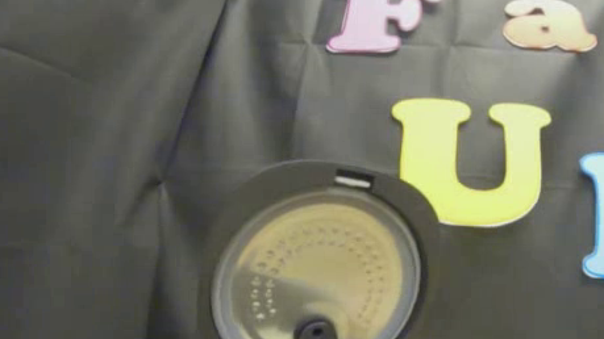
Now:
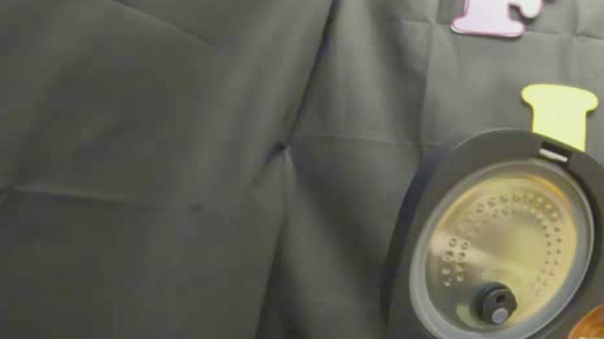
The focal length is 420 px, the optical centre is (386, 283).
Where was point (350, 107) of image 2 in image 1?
[223, 135]
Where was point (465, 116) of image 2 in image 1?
[333, 138]
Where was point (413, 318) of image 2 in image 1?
out of view
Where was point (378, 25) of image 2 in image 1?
[255, 50]
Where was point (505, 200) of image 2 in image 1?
[309, 232]
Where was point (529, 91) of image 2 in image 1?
[400, 107]
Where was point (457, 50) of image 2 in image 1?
[330, 70]
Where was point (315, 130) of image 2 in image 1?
[189, 162]
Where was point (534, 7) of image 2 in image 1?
[413, 19]
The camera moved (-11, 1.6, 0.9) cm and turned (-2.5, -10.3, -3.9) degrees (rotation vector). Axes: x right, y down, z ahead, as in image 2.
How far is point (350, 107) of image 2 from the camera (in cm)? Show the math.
Same point in image 1: (223, 135)
Lens distortion: too large to triangulate
Depth by eye ~ 90.8 cm
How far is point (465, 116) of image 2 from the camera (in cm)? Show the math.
Same point in image 1: (333, 138)
Lens distortion: too large to triangulate
Depth by eye ~ 87.4 cm
